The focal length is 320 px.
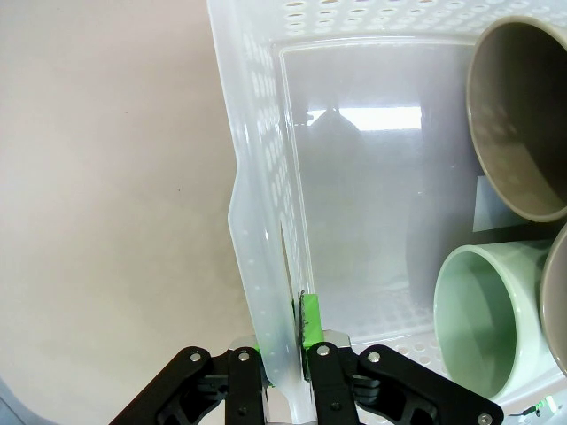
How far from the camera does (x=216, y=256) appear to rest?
20.7 cm

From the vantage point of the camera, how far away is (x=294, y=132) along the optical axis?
175mm

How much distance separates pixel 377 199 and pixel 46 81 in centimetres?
23.3

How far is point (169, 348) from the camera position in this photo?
0.767 ft

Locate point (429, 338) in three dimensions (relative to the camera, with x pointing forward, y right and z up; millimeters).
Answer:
(221, 119, -93)

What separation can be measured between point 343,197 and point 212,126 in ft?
0.293

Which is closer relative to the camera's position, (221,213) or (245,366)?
(245,366)

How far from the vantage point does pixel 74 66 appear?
0.161 metres

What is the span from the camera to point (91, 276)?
0.207m

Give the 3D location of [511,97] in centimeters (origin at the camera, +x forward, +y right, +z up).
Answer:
(15.2, 14.6, 7.6)

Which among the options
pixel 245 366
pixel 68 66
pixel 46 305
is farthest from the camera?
pixel 46 305

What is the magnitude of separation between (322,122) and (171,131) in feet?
0.293

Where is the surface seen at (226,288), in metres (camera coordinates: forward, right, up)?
(0.215, -0.034, -0.047)

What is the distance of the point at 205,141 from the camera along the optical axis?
183 mm

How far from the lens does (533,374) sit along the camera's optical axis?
0.116 m

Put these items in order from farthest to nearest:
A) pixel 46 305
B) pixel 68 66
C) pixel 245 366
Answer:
pixel 46 305, pixel 68 66, pixel 245 366

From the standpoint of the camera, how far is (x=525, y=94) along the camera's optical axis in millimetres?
149

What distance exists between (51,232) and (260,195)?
0.187 m

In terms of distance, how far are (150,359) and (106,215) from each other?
0.411ft

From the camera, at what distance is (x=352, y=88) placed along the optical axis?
0.171 meters

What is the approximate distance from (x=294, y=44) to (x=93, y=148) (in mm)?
138

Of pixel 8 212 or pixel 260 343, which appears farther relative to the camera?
pixel 8 212
